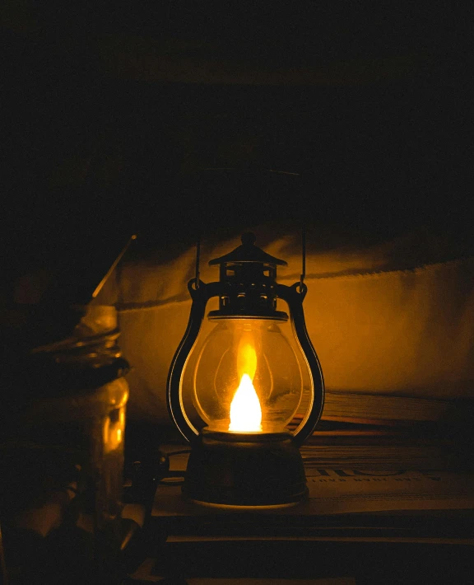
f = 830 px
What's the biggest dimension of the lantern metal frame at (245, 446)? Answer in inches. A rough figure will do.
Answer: About 5 inches.
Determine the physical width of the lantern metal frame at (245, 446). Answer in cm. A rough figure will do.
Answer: I'd put it at 7 centimetres.
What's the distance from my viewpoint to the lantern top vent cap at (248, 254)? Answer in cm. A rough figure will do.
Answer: About 38 centimetres from the camera.
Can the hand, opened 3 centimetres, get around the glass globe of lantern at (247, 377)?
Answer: no
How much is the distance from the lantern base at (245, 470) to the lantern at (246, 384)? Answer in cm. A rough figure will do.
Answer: Just about 4 centimetres.
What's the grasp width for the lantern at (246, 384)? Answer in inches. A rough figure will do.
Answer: The lantern at (246, 384): about 3 inches.
